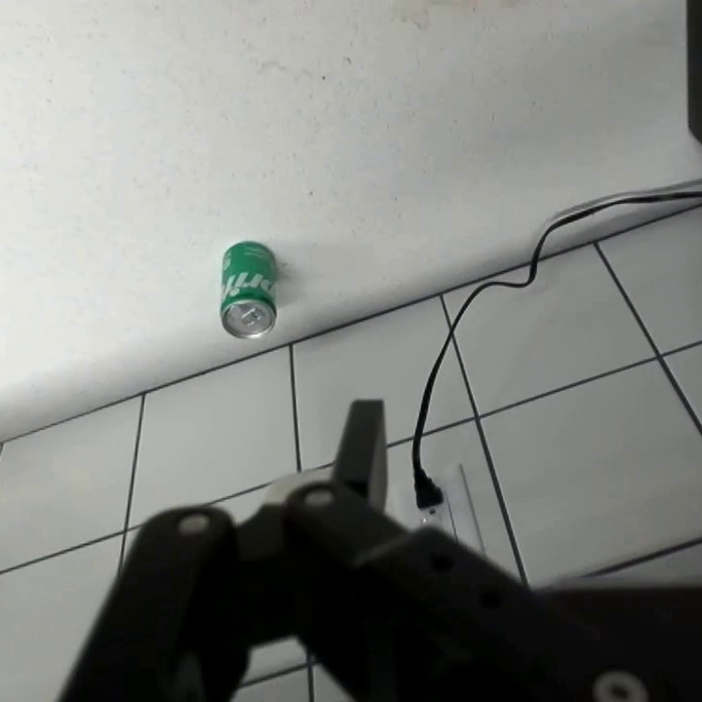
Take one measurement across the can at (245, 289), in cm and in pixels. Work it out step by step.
Real size ≈ 5.3 cm
Opposite edges: (221, 289), (274, 289)
Size in pixels = 274 − 221 = 53 px
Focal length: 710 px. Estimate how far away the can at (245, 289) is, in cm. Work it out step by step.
Distance from the camera = focal length × real size / size in pixels = 710 × 5.3 / 53 = 71.0 cm
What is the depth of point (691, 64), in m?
0.740
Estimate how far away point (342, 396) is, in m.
0.832
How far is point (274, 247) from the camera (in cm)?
80.6
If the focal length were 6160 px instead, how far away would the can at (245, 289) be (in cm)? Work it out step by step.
Distance from the camera = focal length × real size / size in pixels = 6160 × 5.3 / 53 = 616.0 cm
